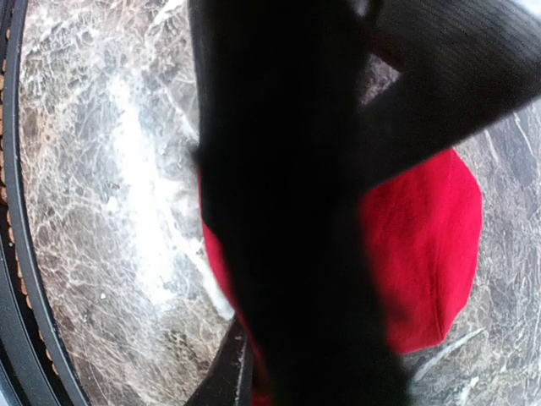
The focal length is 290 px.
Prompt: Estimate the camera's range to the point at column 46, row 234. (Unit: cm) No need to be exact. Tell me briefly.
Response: Approximately 9 centimetres.

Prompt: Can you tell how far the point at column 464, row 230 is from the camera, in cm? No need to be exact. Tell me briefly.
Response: About 10 centimetres from the camera.

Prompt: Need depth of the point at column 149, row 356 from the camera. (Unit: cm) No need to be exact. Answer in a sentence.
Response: It's about 9 centimetres away.

